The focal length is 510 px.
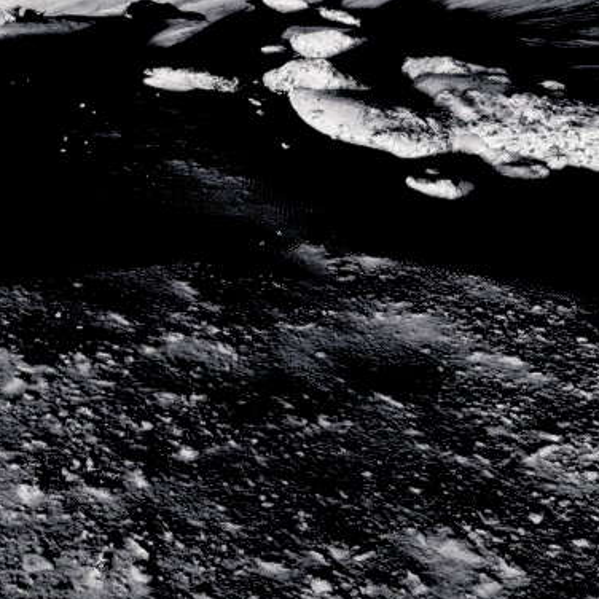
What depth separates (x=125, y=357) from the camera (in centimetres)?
234

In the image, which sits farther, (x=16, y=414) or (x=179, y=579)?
(x=16, y=414)

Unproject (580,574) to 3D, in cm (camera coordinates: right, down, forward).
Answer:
(95, 94, 169)

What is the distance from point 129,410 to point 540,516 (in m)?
1.66

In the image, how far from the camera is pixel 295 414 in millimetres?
2149

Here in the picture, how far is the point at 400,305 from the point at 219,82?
4.79m

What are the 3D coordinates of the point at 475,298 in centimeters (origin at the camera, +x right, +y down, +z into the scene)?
(98, 1, 292)

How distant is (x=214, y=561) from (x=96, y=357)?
115 cm

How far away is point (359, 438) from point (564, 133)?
4624mm

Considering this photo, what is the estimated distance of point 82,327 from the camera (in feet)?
8.08

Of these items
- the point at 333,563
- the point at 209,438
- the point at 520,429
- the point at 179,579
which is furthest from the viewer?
the point at 520,429

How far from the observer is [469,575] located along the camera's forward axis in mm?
1642

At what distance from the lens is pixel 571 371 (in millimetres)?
2469

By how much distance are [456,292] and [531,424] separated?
0.95 metres

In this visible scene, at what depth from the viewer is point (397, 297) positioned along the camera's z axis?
292cm

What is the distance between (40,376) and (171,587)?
1.16 m

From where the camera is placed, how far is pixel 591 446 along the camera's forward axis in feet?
6.96

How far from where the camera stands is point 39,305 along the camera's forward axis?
2596 mm

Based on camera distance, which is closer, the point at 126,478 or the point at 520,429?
the point at 126,478

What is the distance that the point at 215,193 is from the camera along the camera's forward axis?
4146mm

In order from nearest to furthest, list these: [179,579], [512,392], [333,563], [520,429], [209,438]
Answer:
[179,579] < [333,563] < [209,438] < [520,429] < [512,392]

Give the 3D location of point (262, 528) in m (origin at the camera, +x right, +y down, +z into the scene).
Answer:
(-0.13, 0.81, 1.70)

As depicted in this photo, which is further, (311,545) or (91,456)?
(91,456)
